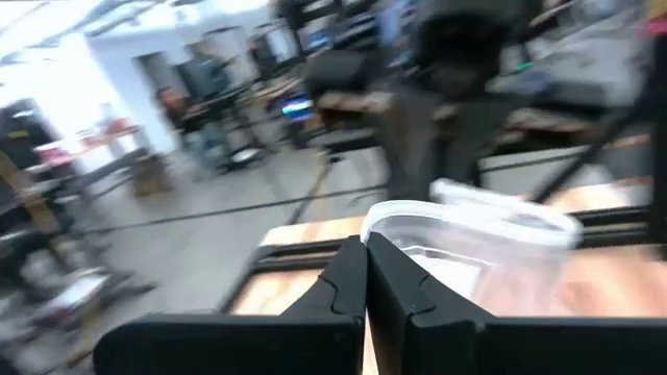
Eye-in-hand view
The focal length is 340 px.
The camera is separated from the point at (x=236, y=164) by 465.4 cm.
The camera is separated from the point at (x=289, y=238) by 85.7 cm.
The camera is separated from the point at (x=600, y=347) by 3.5 cm.
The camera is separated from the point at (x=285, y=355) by 3.4 cm.
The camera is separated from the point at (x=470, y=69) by 20.5 cm.
